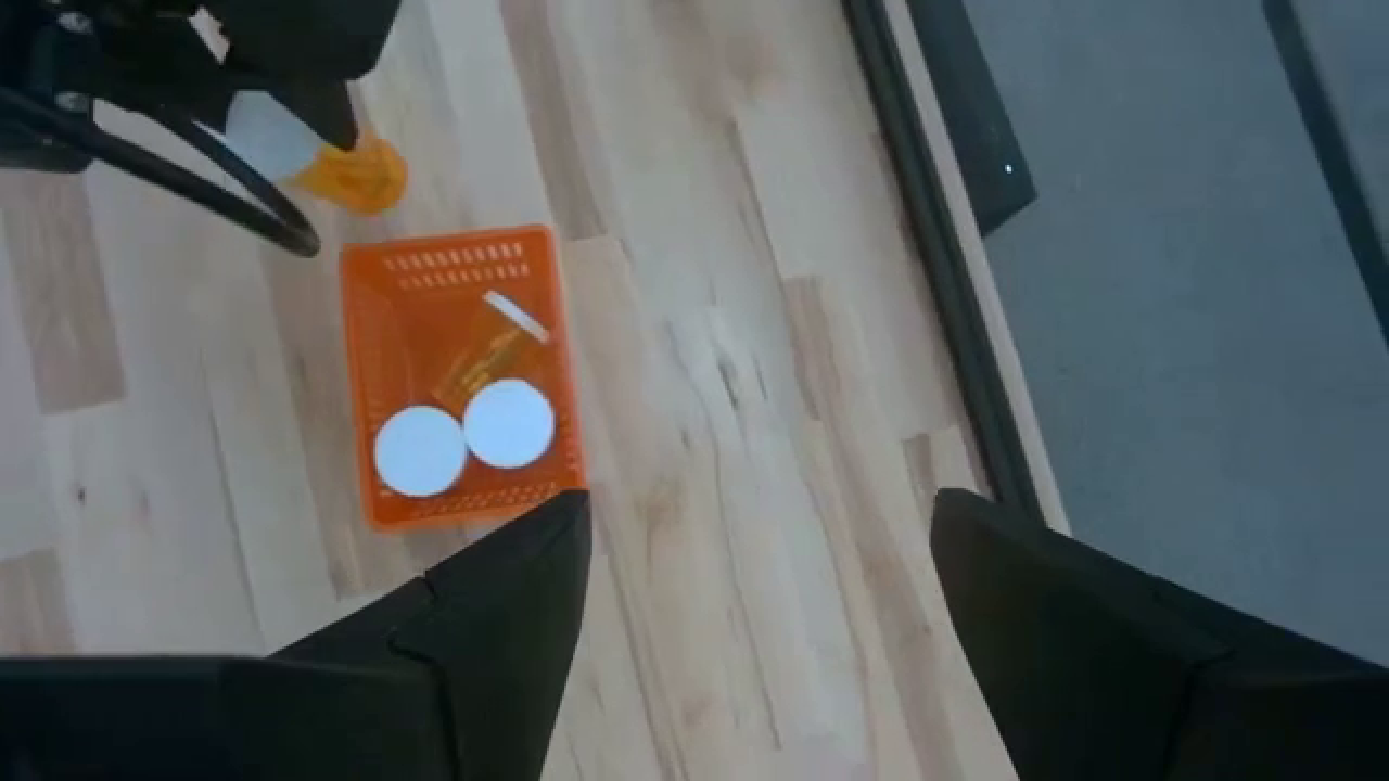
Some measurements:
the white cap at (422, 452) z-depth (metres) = 0.35
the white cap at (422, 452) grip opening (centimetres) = 4
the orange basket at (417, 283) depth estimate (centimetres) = 41
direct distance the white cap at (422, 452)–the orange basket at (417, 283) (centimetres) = 12
